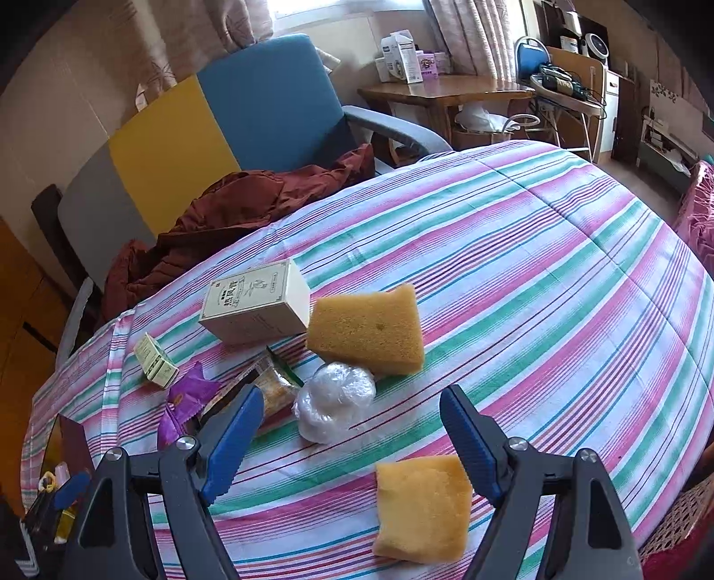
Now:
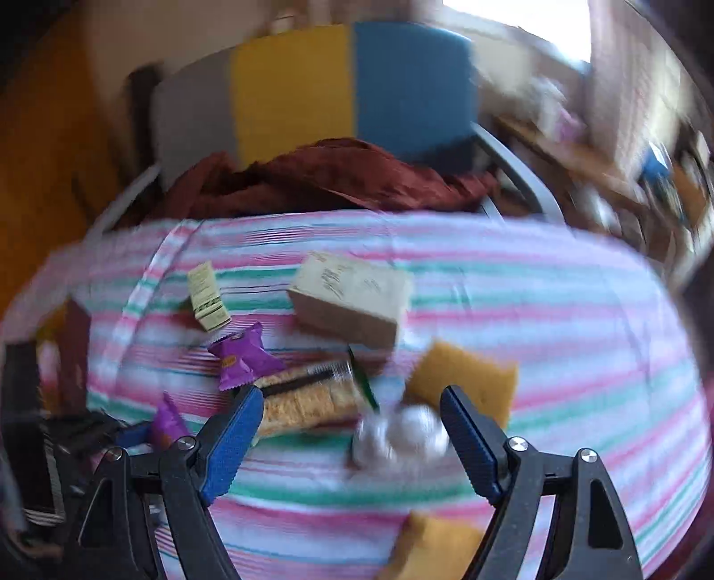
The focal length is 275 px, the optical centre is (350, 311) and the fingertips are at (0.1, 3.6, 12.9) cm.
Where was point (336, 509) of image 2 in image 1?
[311, 493]
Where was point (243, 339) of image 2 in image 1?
[184, 377]
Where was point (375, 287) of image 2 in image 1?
[261, 284]
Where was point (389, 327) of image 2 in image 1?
[286, 310]
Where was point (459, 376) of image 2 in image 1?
[352, 320]
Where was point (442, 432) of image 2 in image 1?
[356, 377]
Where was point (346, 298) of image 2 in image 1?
[240, 304]
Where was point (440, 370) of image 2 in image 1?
[333, 324]
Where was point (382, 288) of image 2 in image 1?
[267, 282]
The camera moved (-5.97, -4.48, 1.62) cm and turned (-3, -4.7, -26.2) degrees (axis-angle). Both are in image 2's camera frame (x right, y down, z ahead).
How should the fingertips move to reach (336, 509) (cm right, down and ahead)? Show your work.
In image 1: (311, 493)
Lens distortion: too large to triangulate
Estimated depth ≈ 16.3 cm
Right of the camera ≈ -1.1 cm
Down from the camera ≈ 14.6 cm
Offset = (right, down, depth) - fingertips = (-1.1, 14.6, 16.3) - (0.1, 3.6, 12.9) = (-1.2, 11.0, 3.4) cm
Between the fingers? no
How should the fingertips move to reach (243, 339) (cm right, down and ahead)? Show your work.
In image 1: (184, 377)
Lens distortion: too large to triangulate
Estimated depth ≈ 22.2 cm
Right of the camera ≈ -9.2 cm
Down from the camera ≈ 2.4 cm
Offset = (right, down, depth) - fingertips = (-9.2, 2.4, 22.2) - (0.1, 3.6, 12.9) = (-9.3, -1.2, 9.3) cm
Between the fingers? no
